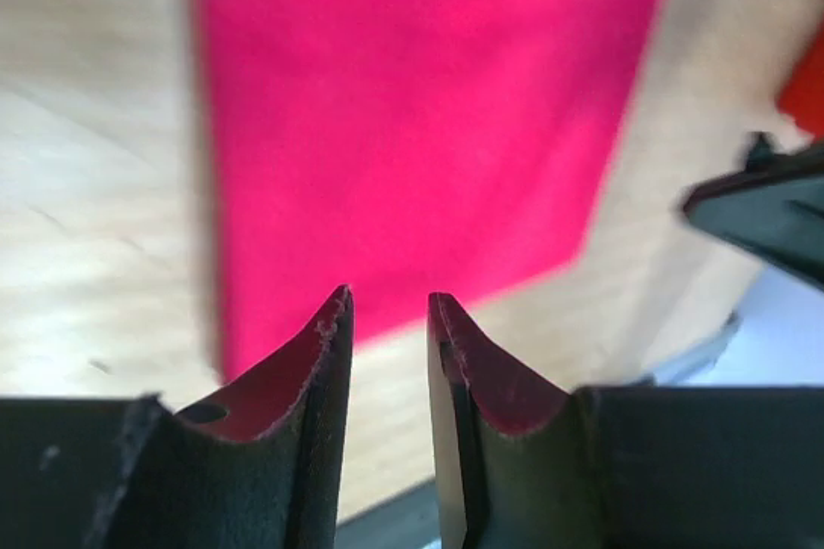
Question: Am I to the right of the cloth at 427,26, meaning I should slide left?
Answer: no

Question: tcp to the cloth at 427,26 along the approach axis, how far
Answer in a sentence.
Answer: Measured along the approach axis, the fingertips are short of the cloth at 427,26 by 10.3 cm.

